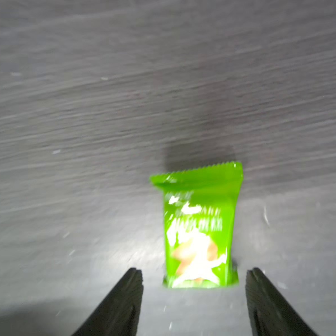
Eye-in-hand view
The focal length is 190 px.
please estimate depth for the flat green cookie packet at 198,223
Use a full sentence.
The z-distance from the camera to the flat green cookie packet at 198,223 is 0.114 m.
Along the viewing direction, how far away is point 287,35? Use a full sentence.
From the viewpoint of this photo, point 287,35 is 0.094 m away.
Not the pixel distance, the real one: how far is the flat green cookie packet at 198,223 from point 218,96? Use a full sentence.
From the flat green cookie packet at 198,223 to point 218,96 it is 0.073 m.
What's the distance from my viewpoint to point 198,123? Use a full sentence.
From where the picture was taken, point 198,123 is about 0.116 m away.
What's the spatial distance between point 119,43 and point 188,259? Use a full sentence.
The vector from point 119,43 to point 188,259 has a length of 0.129 m.
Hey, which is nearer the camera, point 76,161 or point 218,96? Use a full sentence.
Of point 76,161 and point 218,96, the lower depth value goes to point 218,96.
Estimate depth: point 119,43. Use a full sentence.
The photo places point 119,43 at a depth of 0.116 m.
